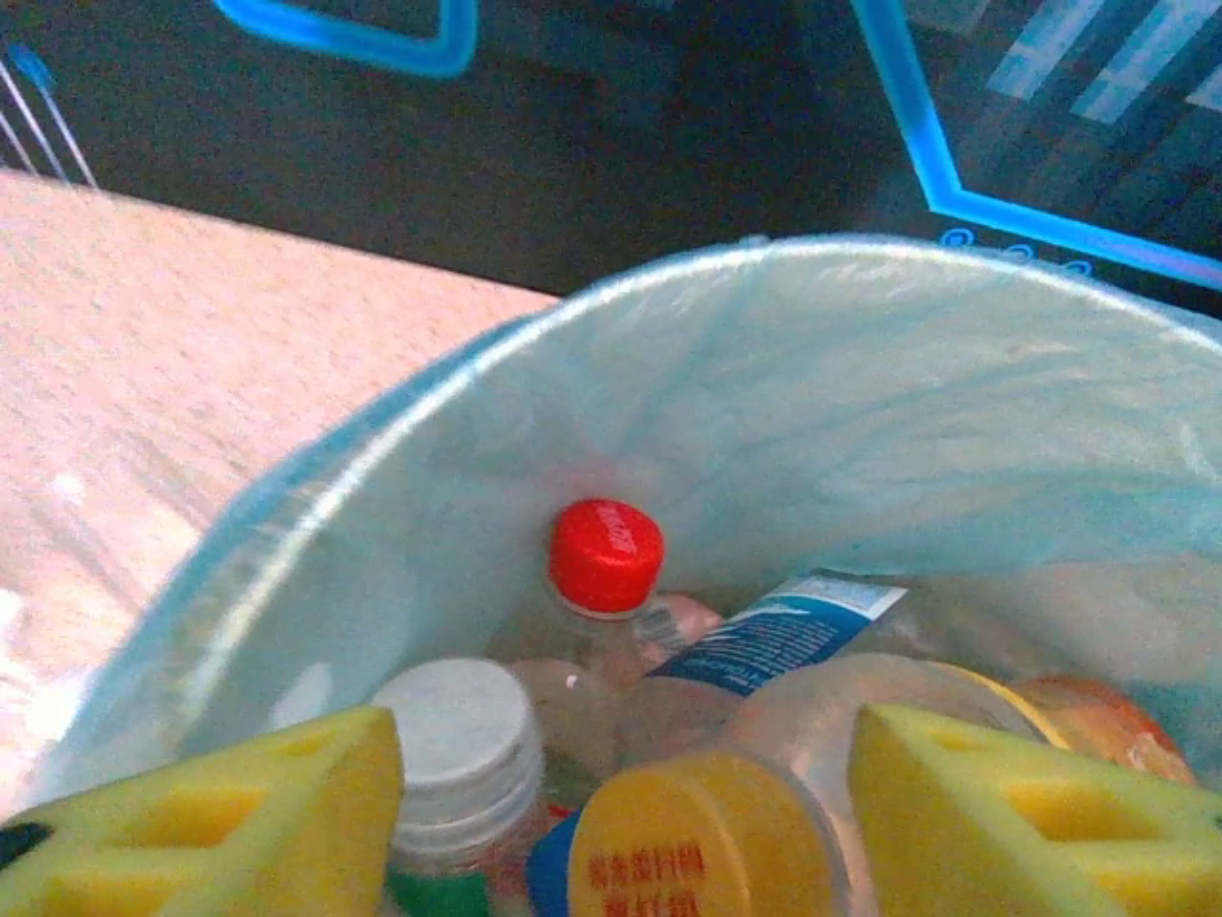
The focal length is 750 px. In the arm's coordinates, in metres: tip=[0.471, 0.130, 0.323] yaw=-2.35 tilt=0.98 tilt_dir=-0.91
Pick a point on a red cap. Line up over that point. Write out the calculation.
Red cap: pixel (608, 558)
Spot straight below the gripper: (615, 751)
Error right in the picture ≈ 0.012 m
Error up in the picture ≈ 0.058 m
Picture right, in the arm's axes = (cos(yaw), sin(yaw)) = (cos(-2.35), sin(-2.35)) = (-0.703, -0.711)
Picture up, in the arm's axes = (-sin(yaw), cos(yaw)) = (0.711, -0.703)
Move = error right · picture right + error up · picture up = 0.012 · (-0.703, -0.711) + 0.058 · (0.711, -0.703) = (0.033, -0.049) m
Target = tip + move = (0.471, 0.130) + (0.033, -0.049) = (0.504, 0.081) m
Length of the move = √(0.033² + (-0.049)²) = 0.059 m
Lined up before the move (within 0.02 m)? 0.059 ≥ 0.02, so no
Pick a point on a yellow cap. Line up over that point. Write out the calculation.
Yellow cap: pixel (697, 841)
Spot straight below the gripper: (615, 751)
Error right in the picture ≈ 0.008 m
Error up in the picture ≈ -0.011 m
Picture right, in the arm's axes = (cos(yaw), sin(yaw)) = (cos(-2.35), sin(-2.35)) = (-0.703, -0.711)
Picture up, in the arm's axes = (-sin(yaw), cos(yaw)) = (0.711, -0.703)
Move = error right · picture right + error up · picture up = 0.008 · (-0.703, -0.711) + (-0.011) · (0.711, -0.703) = (-0.013, 0.002) m
Target = tip + move = (0.471, 0.130) + (-0.013, 0.002) = (0.458, 0.132) m
Length of the move = √((-0.013)² + 0.002²) = 0.013 m
Lined up before the move (within 0.02 m)? 0.013 < 0.02, so yes
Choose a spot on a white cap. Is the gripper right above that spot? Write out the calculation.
White cap: pixel (455, 746)
Spot straight below the gripper: (615, 751)
Error right in the picture ≈ -0.023 m
Error up in the picture ≈ 0.010 m
Picture right, in the arm's axes = (cos(yaw), sin(yaw)) = (cos(-2.35), sin(-2.35)) = (-0.703, -0.711)
Picture up, in the arm's axes = (-sin(yaw), cos(yaw)) = (0.711, -0.703)
Move = error right · picture right + error up · picture up = -0.023 · (-0.703, -0.711) + 0.010 · (0.711, -0.703) = (0.023, 0.009) m
Target = tip + move = (0.471, 0.130) + (0.023, 0.009) = (0.494, 0.139) m
Length of the move = √(0.023² + 0.009²) = 0.025 m
Lined up (within 0.02 m)? 0.025 ≥ 0.02, so no
